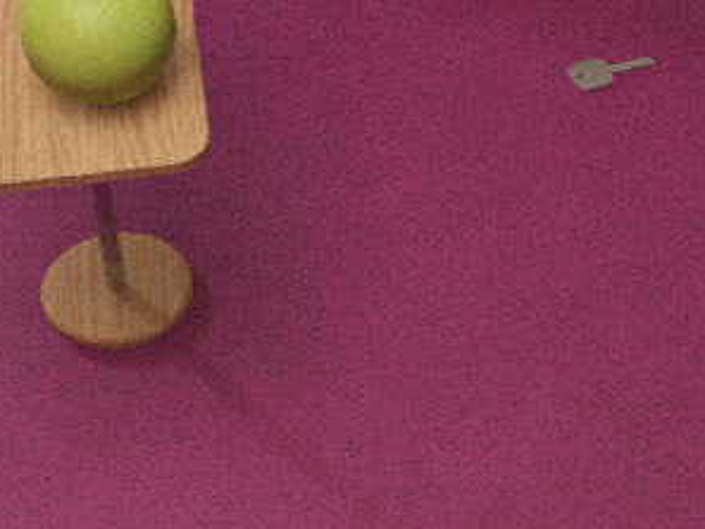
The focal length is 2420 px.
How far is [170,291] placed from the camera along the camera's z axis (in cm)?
131.8

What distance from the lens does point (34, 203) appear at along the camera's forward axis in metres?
1.379

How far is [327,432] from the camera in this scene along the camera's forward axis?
4.122ft

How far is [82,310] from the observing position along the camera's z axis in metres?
1.311

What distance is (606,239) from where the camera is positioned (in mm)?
1342

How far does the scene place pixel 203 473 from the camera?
1.242m
